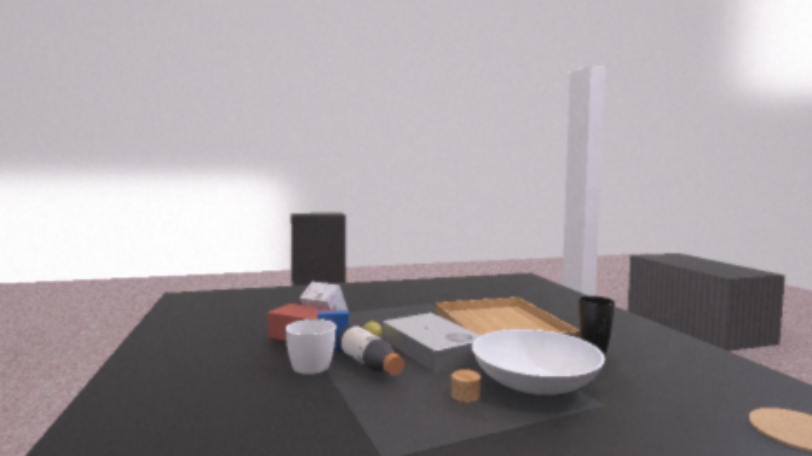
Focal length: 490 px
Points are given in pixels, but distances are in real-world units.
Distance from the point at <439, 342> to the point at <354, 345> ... 13.9 cm
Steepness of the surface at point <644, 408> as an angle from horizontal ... 0°
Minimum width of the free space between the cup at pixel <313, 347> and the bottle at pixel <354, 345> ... 2.3 cm
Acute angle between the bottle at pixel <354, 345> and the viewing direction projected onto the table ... 35°
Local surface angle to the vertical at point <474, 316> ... 88°
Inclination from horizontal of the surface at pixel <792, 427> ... 0°
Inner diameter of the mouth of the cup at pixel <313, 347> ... 7.3 cm
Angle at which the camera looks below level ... 7°
